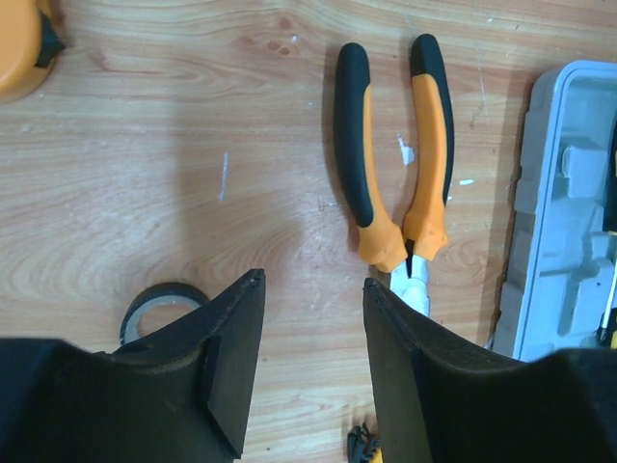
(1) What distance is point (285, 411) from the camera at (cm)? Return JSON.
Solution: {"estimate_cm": 21.0}
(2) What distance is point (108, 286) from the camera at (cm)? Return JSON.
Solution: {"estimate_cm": 16.8}
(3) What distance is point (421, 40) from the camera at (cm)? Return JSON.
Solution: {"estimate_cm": 17.2}
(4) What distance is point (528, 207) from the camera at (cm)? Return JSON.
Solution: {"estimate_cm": 20.3}
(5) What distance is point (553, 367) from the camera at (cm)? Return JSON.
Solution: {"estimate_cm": 3.5}
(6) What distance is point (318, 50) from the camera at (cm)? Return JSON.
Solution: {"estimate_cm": 17.1}
